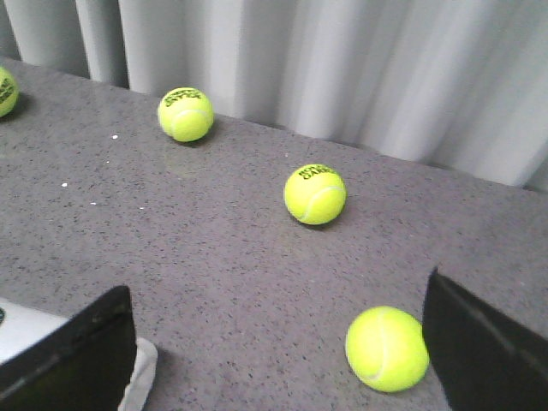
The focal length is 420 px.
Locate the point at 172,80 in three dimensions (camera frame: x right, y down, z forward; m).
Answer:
(-0.144, -0.169, 0.619)

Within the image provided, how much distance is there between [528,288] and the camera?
0.456 metres

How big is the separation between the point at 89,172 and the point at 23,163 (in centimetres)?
7.7

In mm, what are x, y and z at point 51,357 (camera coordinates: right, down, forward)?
(-41, 30, 79)

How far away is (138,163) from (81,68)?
246 millimetres

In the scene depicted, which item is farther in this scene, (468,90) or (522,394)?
(468,90)

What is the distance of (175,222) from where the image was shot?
0.464 m

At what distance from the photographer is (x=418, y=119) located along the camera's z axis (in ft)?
1.788

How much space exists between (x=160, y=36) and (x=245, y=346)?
41.4cm

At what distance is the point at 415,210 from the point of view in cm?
52.0

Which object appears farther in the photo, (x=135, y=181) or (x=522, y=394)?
(x=135, y=181)

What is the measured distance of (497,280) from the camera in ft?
1.506

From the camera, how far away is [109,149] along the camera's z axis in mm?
532

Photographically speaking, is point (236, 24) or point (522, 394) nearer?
point (522, 394)

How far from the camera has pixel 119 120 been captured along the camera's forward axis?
1.883 feet

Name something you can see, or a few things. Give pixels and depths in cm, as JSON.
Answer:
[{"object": "ball", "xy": [387, 348], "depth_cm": 32.7}]

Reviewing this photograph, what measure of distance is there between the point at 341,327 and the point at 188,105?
0.308 meters

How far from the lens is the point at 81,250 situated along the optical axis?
42.7 cm
